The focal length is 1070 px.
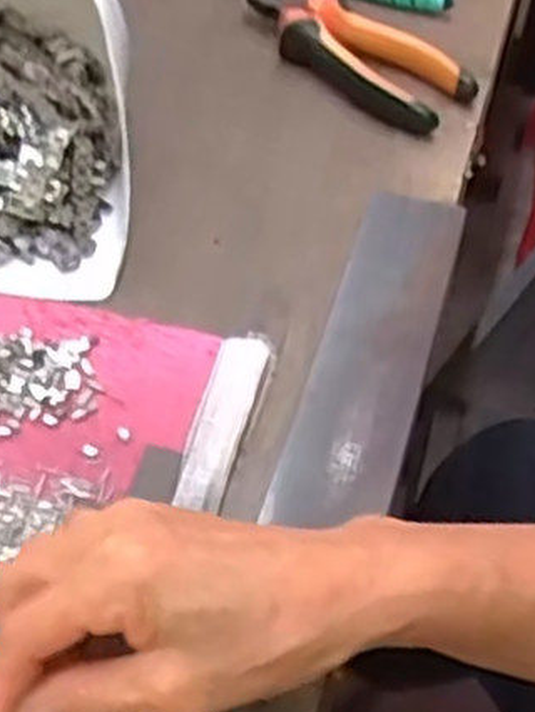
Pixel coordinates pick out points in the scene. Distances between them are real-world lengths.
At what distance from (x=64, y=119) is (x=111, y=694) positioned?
12.21 inches

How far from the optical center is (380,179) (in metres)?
0.57

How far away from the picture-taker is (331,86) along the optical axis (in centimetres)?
60.9

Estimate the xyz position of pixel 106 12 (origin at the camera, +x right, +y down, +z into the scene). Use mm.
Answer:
(-80, -170, 535)

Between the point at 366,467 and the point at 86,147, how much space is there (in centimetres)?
21.4

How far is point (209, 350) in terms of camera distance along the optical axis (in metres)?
0.47

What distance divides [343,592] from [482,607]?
0.05m

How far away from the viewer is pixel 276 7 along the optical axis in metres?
0.63

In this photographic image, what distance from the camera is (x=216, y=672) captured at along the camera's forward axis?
318mm

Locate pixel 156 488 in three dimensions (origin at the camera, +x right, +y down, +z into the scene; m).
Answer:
(-0.045, 0.054, 0.429)

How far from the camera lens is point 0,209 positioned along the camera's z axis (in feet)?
1.68

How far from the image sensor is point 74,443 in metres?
0.44

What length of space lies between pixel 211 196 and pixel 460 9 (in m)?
0.23

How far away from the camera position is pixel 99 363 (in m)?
0.47

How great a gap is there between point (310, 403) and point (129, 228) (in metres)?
0.13

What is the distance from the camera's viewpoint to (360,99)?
0.60 metres

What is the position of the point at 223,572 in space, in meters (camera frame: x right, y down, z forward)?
(-0.014, 0.066, 0.320)
